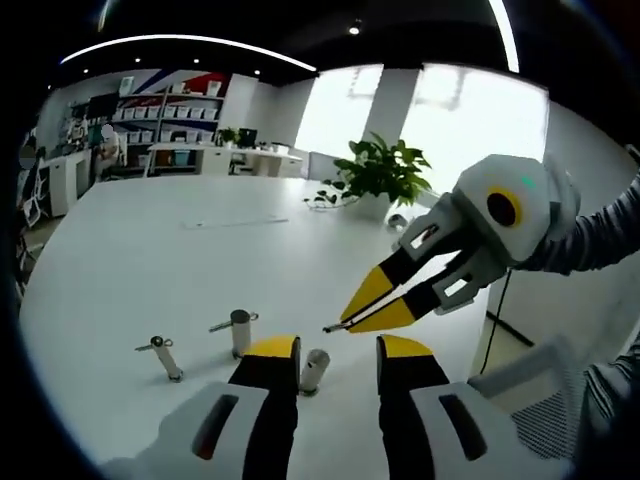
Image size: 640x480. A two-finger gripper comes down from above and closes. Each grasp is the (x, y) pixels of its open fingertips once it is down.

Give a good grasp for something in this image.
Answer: [[322, 357], [339, 335]]

